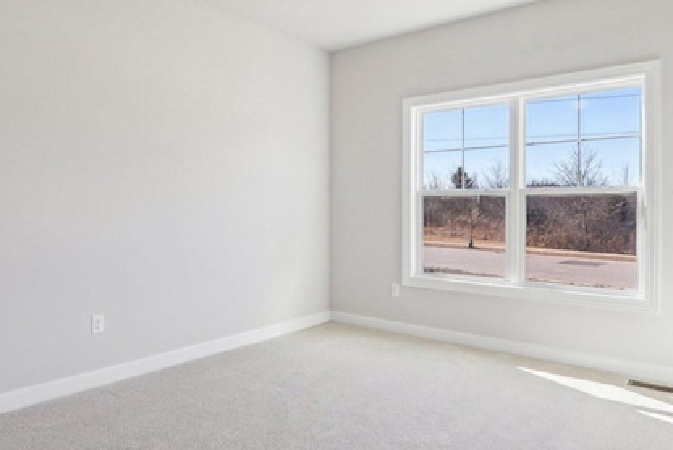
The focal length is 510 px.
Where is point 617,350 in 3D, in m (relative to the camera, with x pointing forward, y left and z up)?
(3.72, -2.00, -0.89)

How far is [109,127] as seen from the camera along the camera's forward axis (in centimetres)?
341

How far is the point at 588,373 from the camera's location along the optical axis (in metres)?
3.71

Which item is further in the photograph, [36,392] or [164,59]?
[164,59]

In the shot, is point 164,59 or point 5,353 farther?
point 164,59

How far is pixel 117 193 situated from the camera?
347 cm

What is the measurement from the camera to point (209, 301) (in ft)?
13.5

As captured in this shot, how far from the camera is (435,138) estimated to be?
4.69m

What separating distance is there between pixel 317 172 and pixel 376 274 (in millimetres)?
1174

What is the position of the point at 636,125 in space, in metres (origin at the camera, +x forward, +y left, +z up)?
(3.66, -2.14, 0.72)

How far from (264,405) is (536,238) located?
97.5 inches

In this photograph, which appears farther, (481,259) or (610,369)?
(481,259)

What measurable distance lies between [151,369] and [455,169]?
2975 millimetres

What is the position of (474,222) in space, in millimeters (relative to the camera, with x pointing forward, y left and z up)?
(4480, -1202, 28)

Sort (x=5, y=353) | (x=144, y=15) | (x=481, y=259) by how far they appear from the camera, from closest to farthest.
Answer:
(x=5, y=353) → (x=144, y=15) → (x=481, y=259)

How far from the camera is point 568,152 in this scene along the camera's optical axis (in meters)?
3.95

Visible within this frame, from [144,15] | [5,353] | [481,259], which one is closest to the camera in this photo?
[5,353]

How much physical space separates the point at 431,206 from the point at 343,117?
4.26 ft

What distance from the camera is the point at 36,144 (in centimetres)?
306

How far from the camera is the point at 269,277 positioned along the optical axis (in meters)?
4.66

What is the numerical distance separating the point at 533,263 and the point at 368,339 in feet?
5.09

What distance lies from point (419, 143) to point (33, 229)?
323 centimetres

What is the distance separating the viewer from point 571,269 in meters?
3.96
